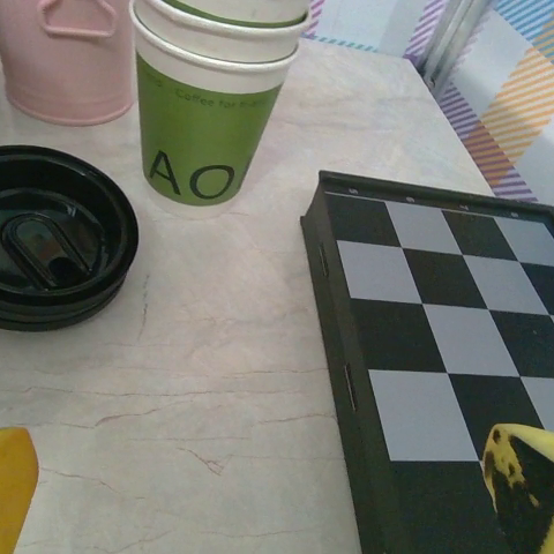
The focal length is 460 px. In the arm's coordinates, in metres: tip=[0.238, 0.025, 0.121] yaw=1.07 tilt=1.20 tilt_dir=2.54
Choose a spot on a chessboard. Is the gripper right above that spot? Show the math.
Chessboard: at (443, 335)
Going straight down, the gripper lands: below the picture
Error right in the picture ~ 0.111 m
Error up in the picture ~ 0.091 m
Picture right, in the arm's axes = (cos(yaw), sin(yaw)) = (cos(1.07), sin(1.07)) = (0.480, 0.877)
Picture up, in the arm's axes = (-sin(yaw), cos(yaw)) = (-0.877, 0.480)
Move = error right * picture right + error up * picture up = 0.111 * (0.480, 0.877) + 0.091 * (-0.877, 0.480) = (-0.027, 0.141) m
Target = tip + move = (0.238, 0.025) + (-0.027, 0.141) = (0.211, 0.166) m
Length of the move = sqrt((-0.027)**2 + 0.141**2) = 0.144 m
Lined up (within 0.02 m)? 0.144 >= 0.02, so no
